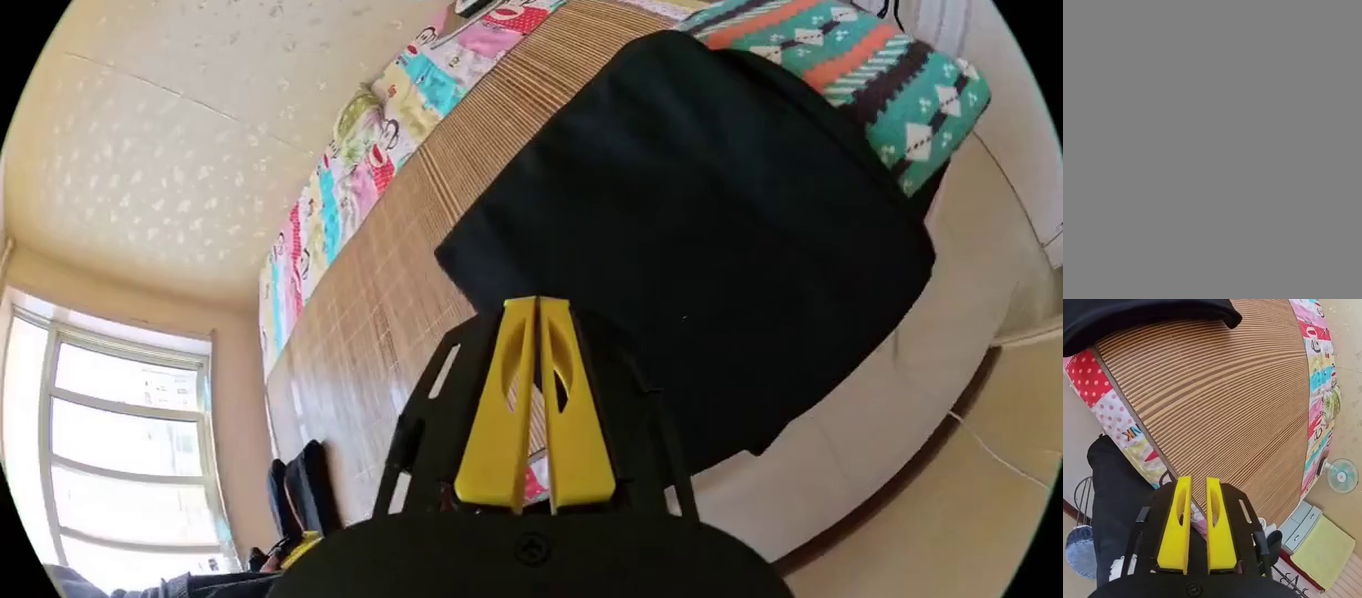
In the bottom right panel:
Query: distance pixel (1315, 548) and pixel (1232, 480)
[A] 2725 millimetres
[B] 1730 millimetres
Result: A
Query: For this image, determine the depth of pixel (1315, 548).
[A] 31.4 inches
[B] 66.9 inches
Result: B
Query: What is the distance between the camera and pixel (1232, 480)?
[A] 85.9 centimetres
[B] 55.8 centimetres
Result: B
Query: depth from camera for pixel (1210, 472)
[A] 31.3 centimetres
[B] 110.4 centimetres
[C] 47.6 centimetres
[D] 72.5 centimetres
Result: C
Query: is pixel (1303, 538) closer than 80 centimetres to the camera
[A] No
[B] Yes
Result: A
